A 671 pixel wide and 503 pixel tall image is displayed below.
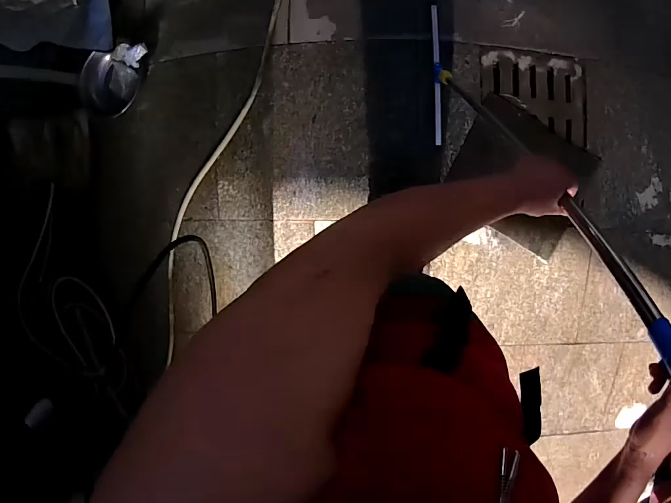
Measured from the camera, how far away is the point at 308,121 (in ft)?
4.264

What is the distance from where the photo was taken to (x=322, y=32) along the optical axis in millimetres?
1206

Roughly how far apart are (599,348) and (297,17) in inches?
66.70

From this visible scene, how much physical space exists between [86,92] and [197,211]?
2.310 ft

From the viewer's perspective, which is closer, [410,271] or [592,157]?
[410,271]

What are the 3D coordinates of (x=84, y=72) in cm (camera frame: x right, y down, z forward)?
(-100.0, -71.0, 126.1)

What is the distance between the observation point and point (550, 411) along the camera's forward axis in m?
1.430

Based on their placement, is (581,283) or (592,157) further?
(581,283)

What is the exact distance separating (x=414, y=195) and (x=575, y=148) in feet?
3.763

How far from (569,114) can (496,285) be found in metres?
0.665

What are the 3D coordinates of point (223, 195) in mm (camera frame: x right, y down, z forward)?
(-399, -199, 1400)

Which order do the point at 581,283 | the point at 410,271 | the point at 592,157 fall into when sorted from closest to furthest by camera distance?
the point at 410,271 < the point at 592,157 < the point at 581,283

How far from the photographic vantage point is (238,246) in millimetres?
1424

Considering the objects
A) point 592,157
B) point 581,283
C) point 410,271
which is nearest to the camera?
point 410,271

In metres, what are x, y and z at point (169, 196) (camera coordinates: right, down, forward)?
(-0.622, -0.207, 1.416)

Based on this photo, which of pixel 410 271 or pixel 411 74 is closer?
pixel 410 271

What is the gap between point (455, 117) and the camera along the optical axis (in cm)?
122.3

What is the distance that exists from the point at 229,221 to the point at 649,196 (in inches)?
61.48

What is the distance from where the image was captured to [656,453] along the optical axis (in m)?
0.236

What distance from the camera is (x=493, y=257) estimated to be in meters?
1.322

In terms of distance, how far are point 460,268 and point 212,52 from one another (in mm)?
1187

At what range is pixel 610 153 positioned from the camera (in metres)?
1.160

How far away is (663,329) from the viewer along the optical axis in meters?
0.272
